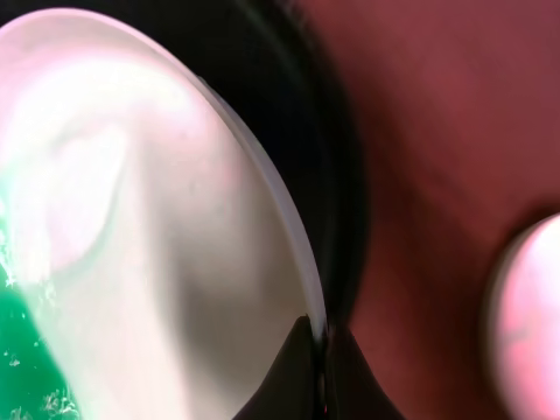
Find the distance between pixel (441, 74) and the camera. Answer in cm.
28.4 centimeters.
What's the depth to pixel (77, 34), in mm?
132 millimeters.
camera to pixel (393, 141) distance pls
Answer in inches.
10.5 inches.
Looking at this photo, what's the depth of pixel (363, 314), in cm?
24.9 centimeters.
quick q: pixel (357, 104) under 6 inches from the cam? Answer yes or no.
No.
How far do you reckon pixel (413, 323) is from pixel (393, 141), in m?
0.130 meters.
